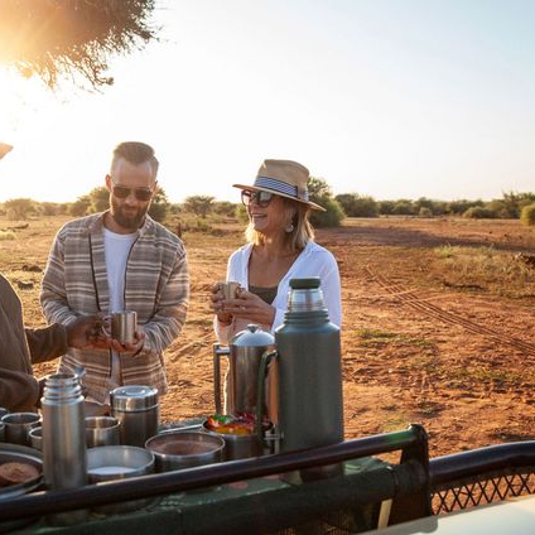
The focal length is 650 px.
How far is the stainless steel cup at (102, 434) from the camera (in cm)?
171.1
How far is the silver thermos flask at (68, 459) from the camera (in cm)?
142.2
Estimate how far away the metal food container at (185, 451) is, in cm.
167.6
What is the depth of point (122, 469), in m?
1.59
